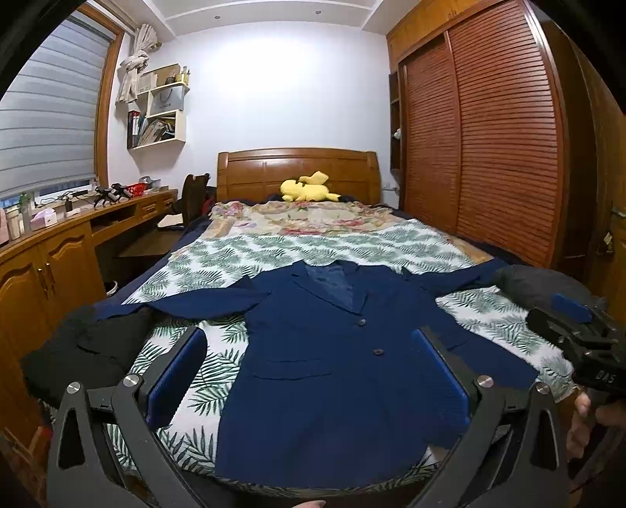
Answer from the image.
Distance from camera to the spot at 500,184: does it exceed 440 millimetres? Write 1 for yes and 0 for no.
1
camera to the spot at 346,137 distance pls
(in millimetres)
It's 1949 millimetres away.
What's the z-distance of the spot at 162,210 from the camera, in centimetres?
Depth: 165.4 centimetres.
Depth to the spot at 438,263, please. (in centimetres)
78.1 centimetres, roughly.
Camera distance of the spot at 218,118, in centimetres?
The camera is 175.1 centimetres from the spot at 218,118.
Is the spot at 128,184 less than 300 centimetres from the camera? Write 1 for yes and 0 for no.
1
